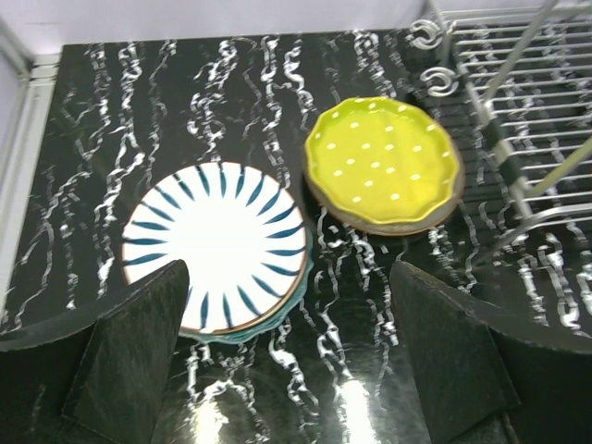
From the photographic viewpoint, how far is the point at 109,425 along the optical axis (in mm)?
86

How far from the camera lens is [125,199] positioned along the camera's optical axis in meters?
0.476

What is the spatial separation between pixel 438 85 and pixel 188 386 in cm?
49.0

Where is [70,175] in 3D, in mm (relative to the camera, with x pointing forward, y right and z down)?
(489, -310, -69)

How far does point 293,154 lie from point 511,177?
278 millimetres

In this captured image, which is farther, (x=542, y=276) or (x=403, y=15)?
(x=403, y=15)

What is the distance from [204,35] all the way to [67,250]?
41.2 cm

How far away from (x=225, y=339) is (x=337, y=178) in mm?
232

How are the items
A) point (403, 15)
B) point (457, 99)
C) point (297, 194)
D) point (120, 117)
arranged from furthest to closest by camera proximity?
1. point (403, 15)
2. point (457, 99)
3. point (120, 117)
4. point (297, 194)

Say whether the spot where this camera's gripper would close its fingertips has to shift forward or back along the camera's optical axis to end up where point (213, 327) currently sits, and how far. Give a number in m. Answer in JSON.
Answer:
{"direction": "forward", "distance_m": 0.215}

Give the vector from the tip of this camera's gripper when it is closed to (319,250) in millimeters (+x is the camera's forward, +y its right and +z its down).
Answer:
(305, 30, 12)

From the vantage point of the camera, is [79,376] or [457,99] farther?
[457,99]

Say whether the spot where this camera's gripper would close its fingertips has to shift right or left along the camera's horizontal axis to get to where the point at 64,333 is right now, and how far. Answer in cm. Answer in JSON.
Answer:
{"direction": "left", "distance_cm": 4.7}

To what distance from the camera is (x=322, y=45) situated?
2.006 feet

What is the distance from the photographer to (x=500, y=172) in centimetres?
44.0

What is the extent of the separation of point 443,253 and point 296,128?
27.1 centimetres

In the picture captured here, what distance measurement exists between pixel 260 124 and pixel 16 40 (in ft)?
1.385

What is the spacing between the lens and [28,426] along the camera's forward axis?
63 mm

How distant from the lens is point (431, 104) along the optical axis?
1.850 feet

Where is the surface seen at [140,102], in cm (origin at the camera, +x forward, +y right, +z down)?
(54.7, -24.0, -18.8)

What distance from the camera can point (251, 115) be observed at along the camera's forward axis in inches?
21.35

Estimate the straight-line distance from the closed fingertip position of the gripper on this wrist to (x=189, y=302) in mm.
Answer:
264

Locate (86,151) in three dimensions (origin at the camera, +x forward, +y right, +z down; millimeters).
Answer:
(506, -298, -105)

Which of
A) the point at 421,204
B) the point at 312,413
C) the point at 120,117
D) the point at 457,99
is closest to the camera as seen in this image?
the point at 312,413

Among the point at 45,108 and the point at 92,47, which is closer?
the point at 45,108

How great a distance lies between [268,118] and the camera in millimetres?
541

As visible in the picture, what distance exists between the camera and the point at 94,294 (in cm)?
42.1
